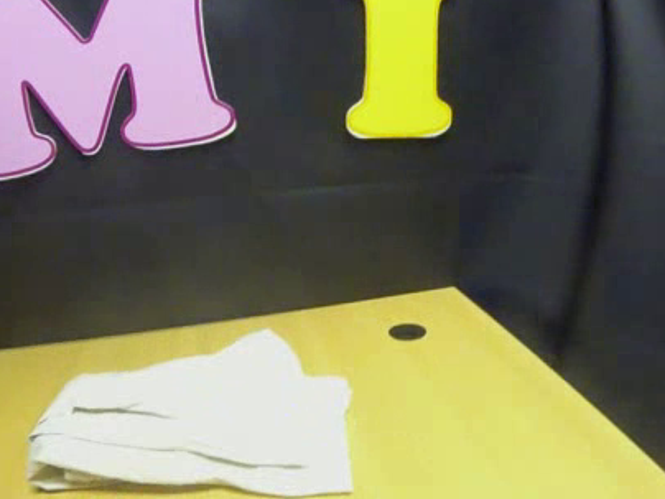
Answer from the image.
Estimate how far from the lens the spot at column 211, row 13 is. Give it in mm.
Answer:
The spot at column 211, row 13 sits about 627 millimetres away.
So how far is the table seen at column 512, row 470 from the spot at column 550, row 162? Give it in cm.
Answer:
Looks like 58.6 centimetres.
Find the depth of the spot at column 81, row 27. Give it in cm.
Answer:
The spot at column 81, row 27 sits about 58.1 centimetres away.
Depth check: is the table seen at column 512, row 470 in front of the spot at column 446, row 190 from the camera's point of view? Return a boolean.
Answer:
True
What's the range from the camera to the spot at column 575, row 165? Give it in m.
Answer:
Close to 0.839 metres.
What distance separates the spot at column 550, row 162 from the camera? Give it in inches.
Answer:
That's 33.1 inches.
